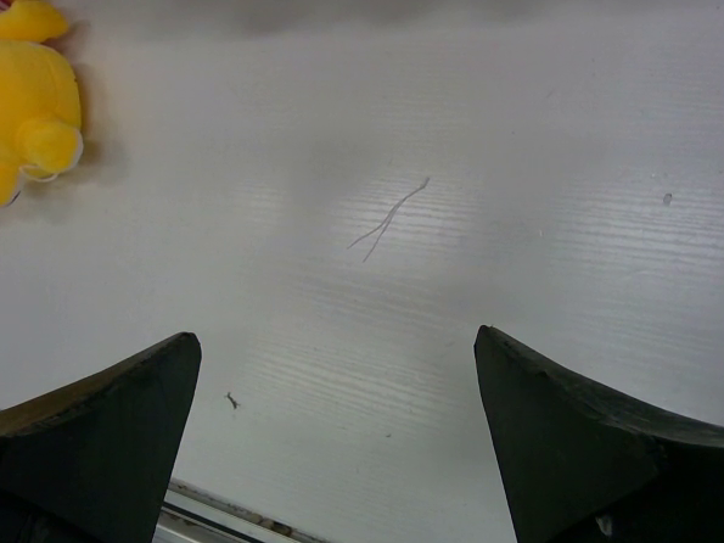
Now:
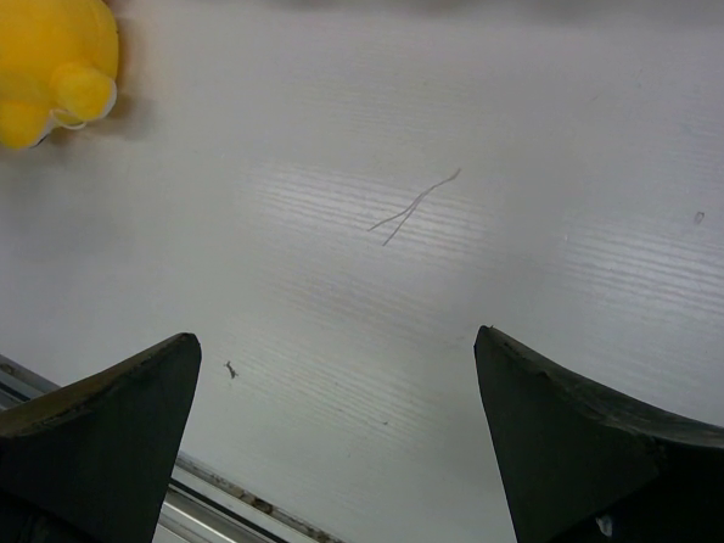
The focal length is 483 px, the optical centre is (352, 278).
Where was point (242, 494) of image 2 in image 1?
[260, 520]
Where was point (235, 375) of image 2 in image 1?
[237, 405]
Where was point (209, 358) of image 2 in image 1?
[211, 393]
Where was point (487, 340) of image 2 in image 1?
on the gripper
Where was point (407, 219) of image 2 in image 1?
[383, 233]
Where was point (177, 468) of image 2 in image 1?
[193, 499]
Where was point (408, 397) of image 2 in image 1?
[407, 408]
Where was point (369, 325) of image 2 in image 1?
[360, 342]
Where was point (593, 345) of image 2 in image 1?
[580, 336]
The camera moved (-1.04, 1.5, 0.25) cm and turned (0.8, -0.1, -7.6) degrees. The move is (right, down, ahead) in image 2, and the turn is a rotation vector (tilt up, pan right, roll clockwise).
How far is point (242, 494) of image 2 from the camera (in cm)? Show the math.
Match in image 1: (260, 520)
Lens distortion: small
Corrected for the turn = (260, 520) rotated by (-0.8, 0.1, 7.6) degrees = (228, 514)
Shift in y = 514 - 494 = 20 px
Pixels from centre = 514 - 278 = 236 px
Depth = (focal length · move down - pixels from centre · move ahead) / shift = (483 · 1.5 - 236 · 0.25) / 20 = (724.5 - 59) / 20 = 665.5 / 20 = 33.3 cm
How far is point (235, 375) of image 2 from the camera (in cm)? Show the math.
Match in image 1: (237, 405)
Lens distortion: small
Corrected for the turn = (237, 405) rotated by (-0.8, 0.1, 7.6) degrees = (221, 396)
Shift in y = 396 - 375 = 21 px
Pixels from centre = 396 - 278 = 118 px
Depth = (focal length · move down - pixels from centre · move ahead) / shift = (483 · 1.5 - 118 · 0.25) / 21 = (724.5 - 29.5) / 21 = 695 / 21 = 33.1 cm
